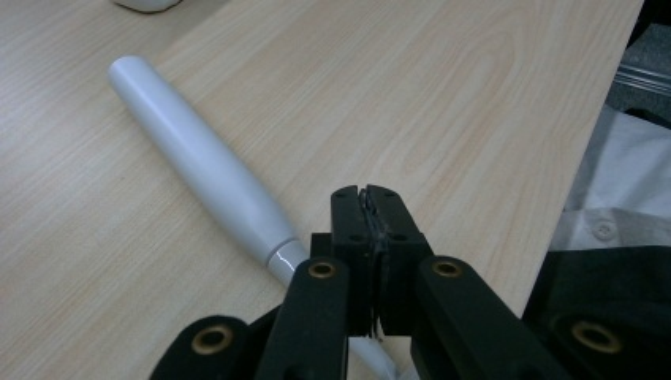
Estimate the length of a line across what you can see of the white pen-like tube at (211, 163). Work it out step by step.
Physical span ~ 2.5 cm
Opposite edges: (186, 185), (229, 149)
Apparent span = sqrt((229 - 186)**2 + (185 - 149)**2) = 56 px
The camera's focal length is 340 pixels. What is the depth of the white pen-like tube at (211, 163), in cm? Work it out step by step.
Distance from the camera = focal length * physical span / apparent span = 340 * 2.5 / 56 = 15.2 cm
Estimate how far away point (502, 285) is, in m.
0.132
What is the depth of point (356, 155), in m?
0.169
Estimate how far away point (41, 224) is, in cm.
15.8
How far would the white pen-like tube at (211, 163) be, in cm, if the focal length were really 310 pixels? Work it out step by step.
Distance from the camera = focal length * physical span / apparent span = 310 * 2.5 / 56 = 13.8 cm
